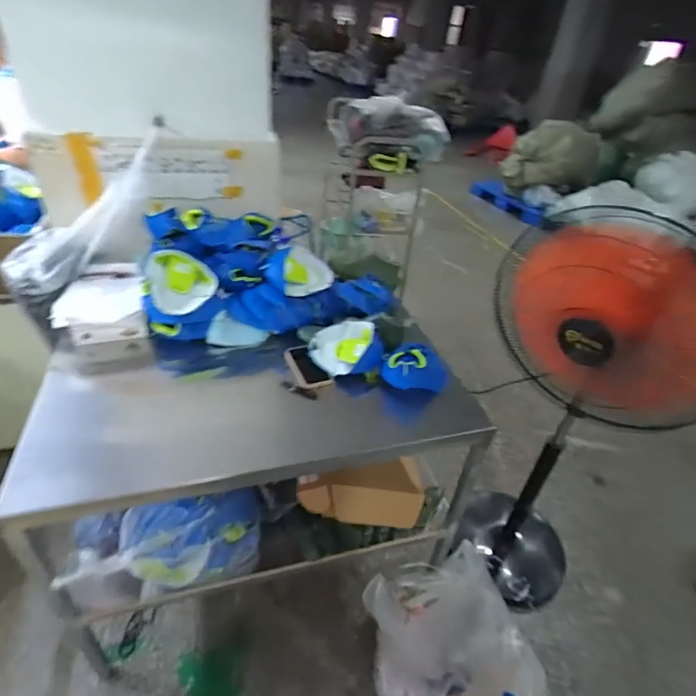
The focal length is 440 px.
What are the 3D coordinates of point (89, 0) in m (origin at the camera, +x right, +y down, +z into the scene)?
(-0.716, -0.964, 1.213)

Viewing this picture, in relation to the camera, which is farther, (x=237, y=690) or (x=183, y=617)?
(x=183, y=617)

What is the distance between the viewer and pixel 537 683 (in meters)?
1.11

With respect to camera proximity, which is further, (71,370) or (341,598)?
(341,598)

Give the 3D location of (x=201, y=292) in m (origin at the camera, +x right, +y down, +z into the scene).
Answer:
(-0.394, -0.150, 1.176)

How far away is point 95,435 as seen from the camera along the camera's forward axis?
1.32 metres

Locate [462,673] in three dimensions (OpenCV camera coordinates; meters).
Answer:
(0.282, 0.801, 1.079)

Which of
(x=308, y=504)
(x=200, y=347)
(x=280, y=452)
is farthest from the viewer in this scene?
(x=280, y=452)

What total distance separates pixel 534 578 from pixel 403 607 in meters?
0.66

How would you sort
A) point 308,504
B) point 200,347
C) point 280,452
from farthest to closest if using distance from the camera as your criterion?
1. point 280,452
2. point 200,347
3. point 308,504

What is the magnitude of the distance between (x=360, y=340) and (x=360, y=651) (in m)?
0.88

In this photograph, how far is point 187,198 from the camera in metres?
1.33

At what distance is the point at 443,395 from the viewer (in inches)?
50.04

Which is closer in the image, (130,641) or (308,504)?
(308,504)

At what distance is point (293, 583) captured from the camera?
137.2 cm

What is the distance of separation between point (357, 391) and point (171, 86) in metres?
1.09

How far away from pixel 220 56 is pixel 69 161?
529mm

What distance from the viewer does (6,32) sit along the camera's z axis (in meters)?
1.19

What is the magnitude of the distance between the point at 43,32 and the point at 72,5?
0.355 feet

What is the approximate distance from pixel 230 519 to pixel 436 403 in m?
0.65

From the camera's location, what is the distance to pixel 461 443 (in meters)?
1.16

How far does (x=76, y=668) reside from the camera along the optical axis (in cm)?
118.5

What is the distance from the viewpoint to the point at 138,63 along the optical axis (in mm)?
1306
